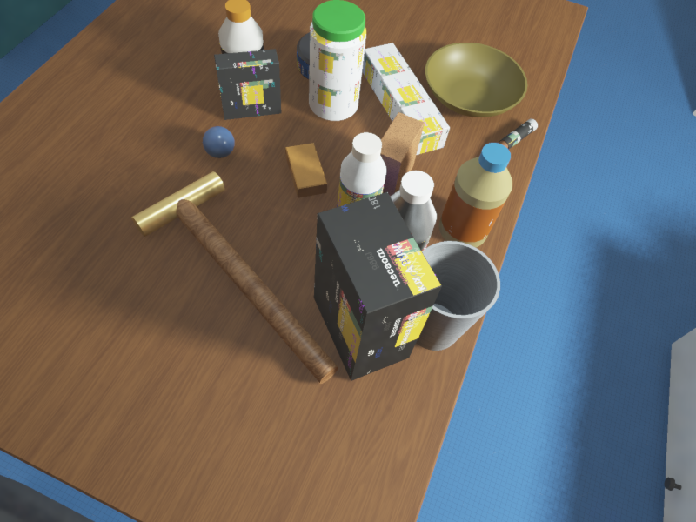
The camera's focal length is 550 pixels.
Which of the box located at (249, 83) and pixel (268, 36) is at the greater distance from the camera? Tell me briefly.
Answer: It would be pixel (268, 36).
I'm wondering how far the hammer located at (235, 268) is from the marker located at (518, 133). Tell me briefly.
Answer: They're about 42.8 centimeters apart.
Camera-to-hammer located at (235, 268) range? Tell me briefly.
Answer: Depth: 60.4 centimeters.
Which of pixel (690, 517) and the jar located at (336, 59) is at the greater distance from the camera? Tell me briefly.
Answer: Pixel (690, 517), I'd say.
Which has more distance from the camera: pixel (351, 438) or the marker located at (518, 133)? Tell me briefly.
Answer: The marker located at (518, 133), it's more distant.
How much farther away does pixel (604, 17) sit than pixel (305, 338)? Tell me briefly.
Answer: I'd say 161.1 centimeters.
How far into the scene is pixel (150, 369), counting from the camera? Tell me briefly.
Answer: That's 56.5 centimeters.
